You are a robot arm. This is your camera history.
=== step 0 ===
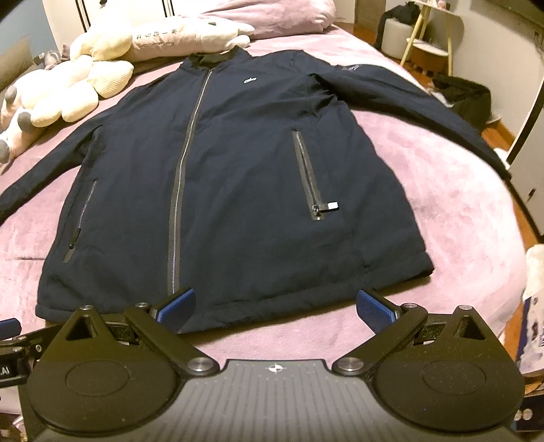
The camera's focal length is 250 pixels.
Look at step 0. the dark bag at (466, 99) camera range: 1216 millimetres
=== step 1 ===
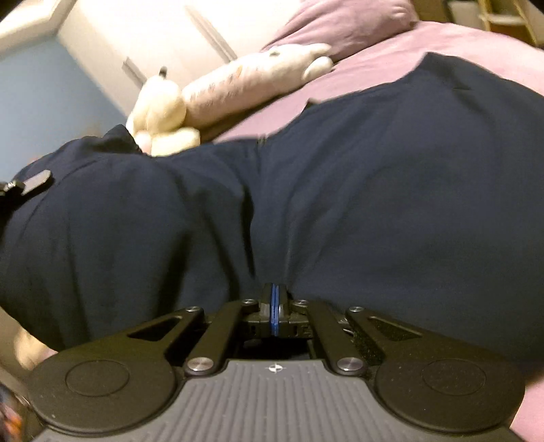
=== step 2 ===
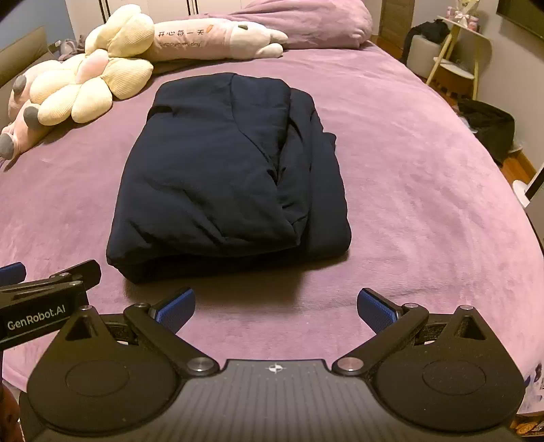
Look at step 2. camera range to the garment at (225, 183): 202 millimetres
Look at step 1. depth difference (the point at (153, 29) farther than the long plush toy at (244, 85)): 864 millimetres
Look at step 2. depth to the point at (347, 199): 320 millimetres
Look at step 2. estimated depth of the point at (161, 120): 304 millimetres
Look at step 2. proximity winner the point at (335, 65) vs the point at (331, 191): the point at (331, 191)
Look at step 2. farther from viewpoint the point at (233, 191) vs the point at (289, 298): the point at (289, 298)
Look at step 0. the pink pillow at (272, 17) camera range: 697 millimetres
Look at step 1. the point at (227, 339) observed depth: 70 millimetres
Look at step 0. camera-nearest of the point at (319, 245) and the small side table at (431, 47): the point at (319, 245)
